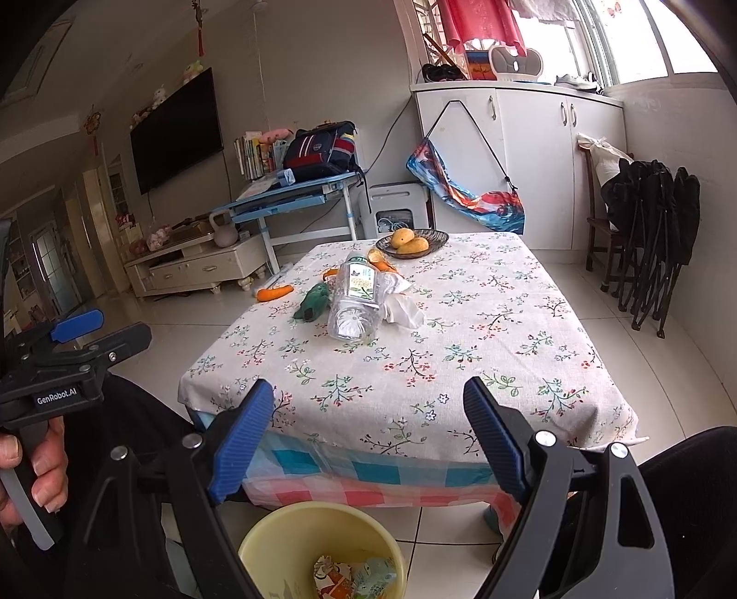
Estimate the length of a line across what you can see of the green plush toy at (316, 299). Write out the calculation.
Real size ≈ 6.4 cm
Endpoints: (304, 321), (326, 283)
Size in the image = √((326 - 304)² + (321 - 283)²) = 44 px
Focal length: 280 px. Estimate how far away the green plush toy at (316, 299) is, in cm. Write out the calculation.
Depth = focal length × real size / size in the image = 280 × 6.4 / 44 = 40.7 cm
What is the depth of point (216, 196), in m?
1.817
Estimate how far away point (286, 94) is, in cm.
134.2
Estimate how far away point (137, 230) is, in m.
2.131
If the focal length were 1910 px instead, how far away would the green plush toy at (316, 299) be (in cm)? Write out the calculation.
Depth = focal length × real size / size in the image = 1910 × 6.4 / 44 = 277.8 cm
